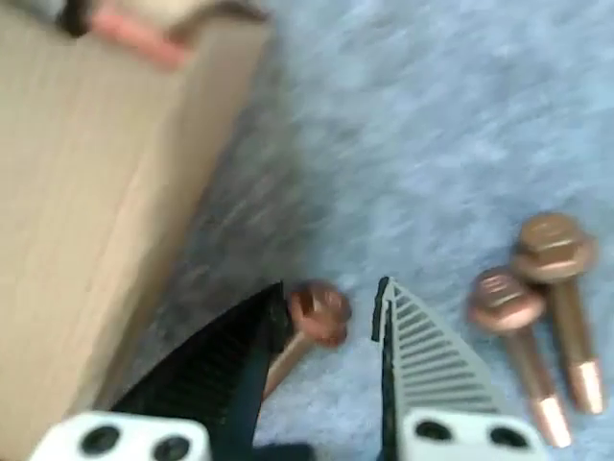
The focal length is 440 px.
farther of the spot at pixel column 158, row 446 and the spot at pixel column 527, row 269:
the spot at pixel column 527, row 269
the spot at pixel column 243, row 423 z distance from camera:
92mm
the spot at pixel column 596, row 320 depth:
124mm
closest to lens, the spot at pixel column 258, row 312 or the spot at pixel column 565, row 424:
the spot at pixel column 258, row 312
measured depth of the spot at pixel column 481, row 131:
97mm
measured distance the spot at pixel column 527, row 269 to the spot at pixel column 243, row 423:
74mm
